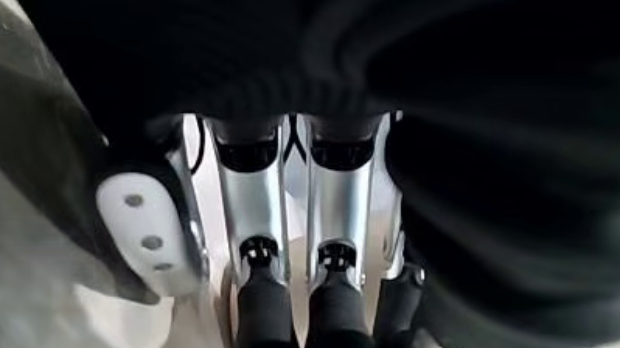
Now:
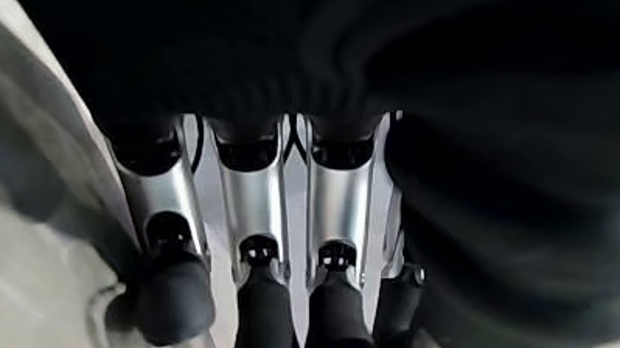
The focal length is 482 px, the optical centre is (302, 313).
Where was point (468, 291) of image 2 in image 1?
on the gripper
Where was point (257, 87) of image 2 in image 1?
on the gripper
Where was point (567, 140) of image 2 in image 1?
on the gripper
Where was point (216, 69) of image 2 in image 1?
on the gripper
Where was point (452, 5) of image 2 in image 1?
on the gripper
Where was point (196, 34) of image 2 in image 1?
on the gripper
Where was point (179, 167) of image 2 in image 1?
on the gripper
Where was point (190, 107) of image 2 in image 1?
on the gripper
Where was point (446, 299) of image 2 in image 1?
on the gripper
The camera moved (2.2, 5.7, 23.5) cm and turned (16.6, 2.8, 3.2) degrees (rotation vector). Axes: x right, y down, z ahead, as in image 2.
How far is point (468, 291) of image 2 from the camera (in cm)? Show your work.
In image 1: it moves with the camera, so can't triangulate
Estimated depth ≈ 6.8 cm
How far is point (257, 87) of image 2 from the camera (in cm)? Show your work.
In image 1: it moves with the camera, so can't triangulate
Estimated depth ≈ 6.5 cm
